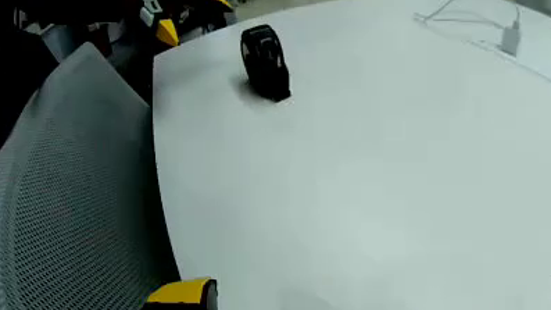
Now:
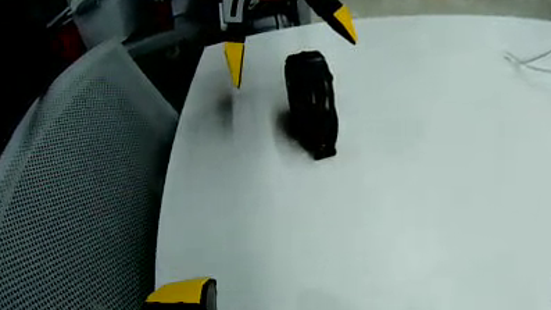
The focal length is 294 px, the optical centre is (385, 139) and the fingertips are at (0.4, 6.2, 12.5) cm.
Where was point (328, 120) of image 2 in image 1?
[281, 73]
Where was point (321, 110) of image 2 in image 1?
[274, 67]
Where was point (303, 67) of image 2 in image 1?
[256, 36]
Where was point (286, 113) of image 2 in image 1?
[244, 79]
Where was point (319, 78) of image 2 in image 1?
[271, 41]
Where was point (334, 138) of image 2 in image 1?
[287, 85]
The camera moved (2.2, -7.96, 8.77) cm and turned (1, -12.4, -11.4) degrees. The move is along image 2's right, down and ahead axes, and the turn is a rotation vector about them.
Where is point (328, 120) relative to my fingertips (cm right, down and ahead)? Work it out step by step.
Match in image 1: (281, 73)
Lens distortion: too large to triangulate
Estimated depth ≈ 29.0 cm
Right of the camera = (x - centre x) * depth / focal length = (328 - 385) * 29.0 / 294 = -5.6 cm
Down from the camera = (y - centre y) * depth / focal length = (120 - 139) * 29.0 / 294 = -1.9 cm
From the fingertips = (right, down, depth) - fingertips = (-5.6, -1.9, 29.0) - (0.4, 6.2, 12.5) = (-6.0, -8.1, 16.5) cm
Would the fingertips close on that exact spot? no
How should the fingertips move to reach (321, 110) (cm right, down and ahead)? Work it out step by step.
Match in image 1: (274, 67)
Lens distortion: too large to triangulate
Estimated depth ≈ 28.7 cm
Right of the camera ≈ -6.4 cm
Down from the camera ≈ -2.9 cm
From the fingertips = (right, down, depth) - fingertips = (-6.4, -2.9, 28.7) - (0.4, 6.2, 12.5) = (-6.8, -9.1, 16.2) cm
Would the fingertips close on that exact spot? no
